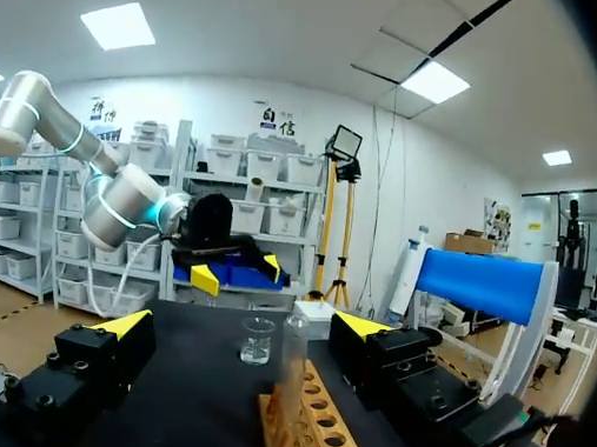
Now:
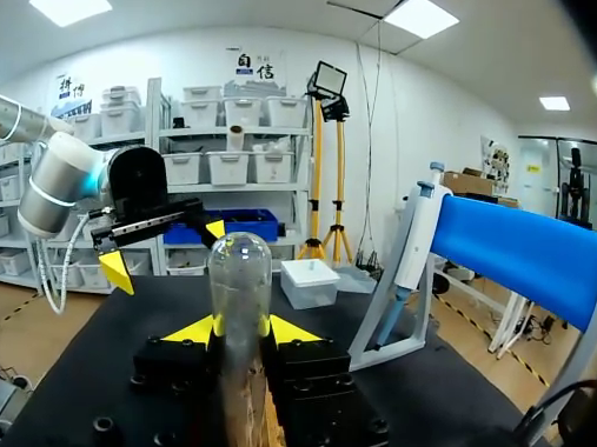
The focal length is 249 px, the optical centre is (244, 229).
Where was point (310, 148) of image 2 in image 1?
[321, 206]
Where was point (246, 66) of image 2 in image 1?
[270, 121]
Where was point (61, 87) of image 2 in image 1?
[93, 109]
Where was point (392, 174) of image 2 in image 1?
[396, 235]
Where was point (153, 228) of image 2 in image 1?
[218, 256]
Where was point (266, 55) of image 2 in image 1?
[290, 112]
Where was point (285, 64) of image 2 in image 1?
[306, 122]
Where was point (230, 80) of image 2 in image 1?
[253, 132]
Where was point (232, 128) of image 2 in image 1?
[253, 180]
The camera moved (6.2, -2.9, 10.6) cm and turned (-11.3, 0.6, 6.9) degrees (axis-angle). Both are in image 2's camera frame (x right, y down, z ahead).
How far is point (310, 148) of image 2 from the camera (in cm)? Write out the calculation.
Match in image 1: (321, 206)
Lens distortion: small
Corrected for the turn = (321, 206) rotated by (11.3, -0.6, -6.9) degrees = (315, 146)
Disparity in x = 315 − 310 = 5 px, too small to triangulate
Estimated depth ≈ 167.1 cm
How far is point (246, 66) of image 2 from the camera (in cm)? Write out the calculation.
Match in image 1: (270, 121)
Lens distortion: too large to triangulate
Estimated depth ≈ 202.9 cm
